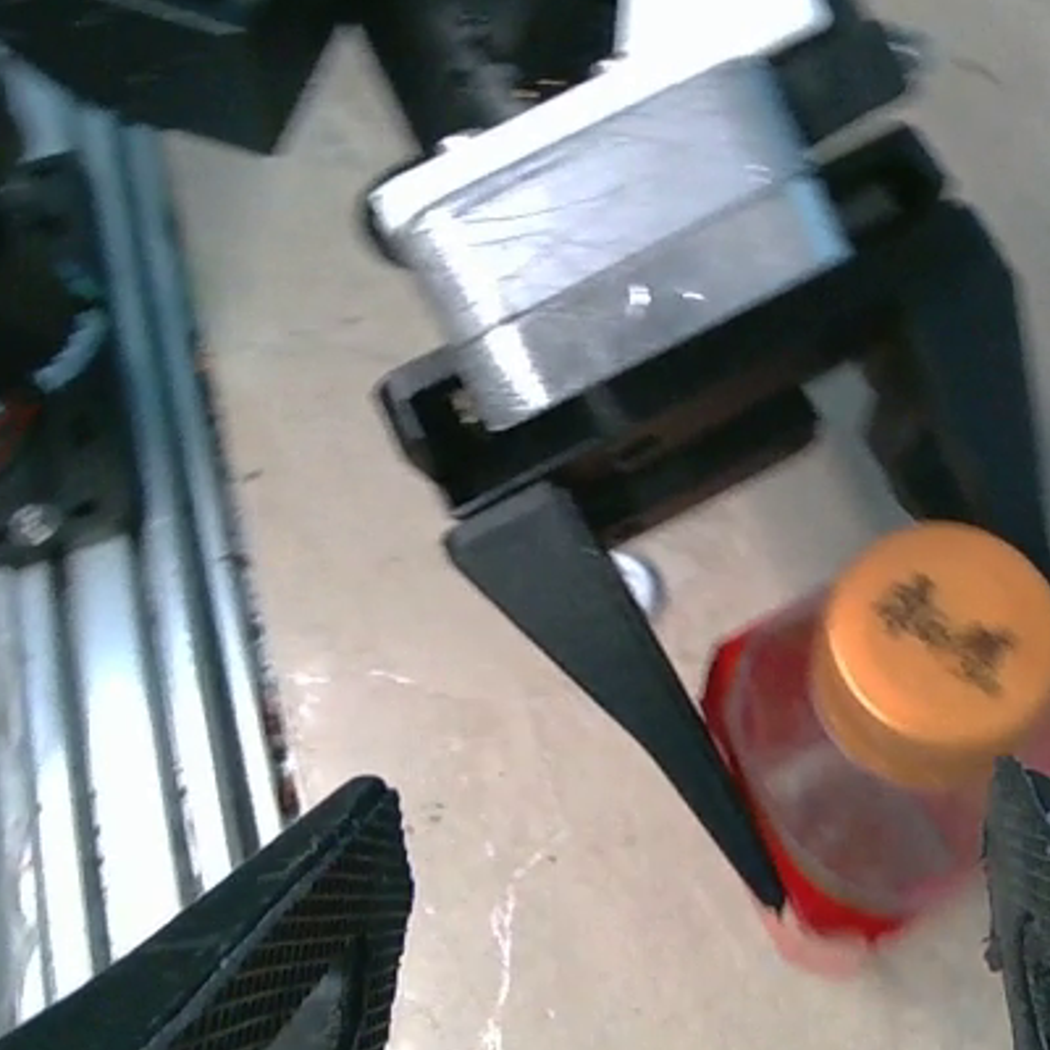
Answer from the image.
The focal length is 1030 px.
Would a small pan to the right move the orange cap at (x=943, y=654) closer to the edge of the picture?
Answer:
No
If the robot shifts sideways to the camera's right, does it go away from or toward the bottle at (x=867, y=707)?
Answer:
Toward
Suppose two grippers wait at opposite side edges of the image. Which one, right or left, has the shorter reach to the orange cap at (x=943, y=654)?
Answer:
Right
